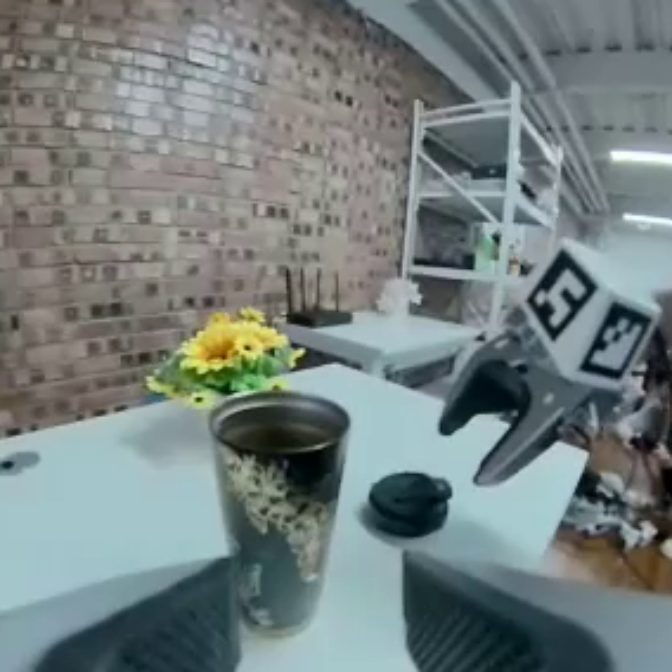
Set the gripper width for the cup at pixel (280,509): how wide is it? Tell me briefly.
The true width of the cup at pixel (280,509) is 63 millimeters.

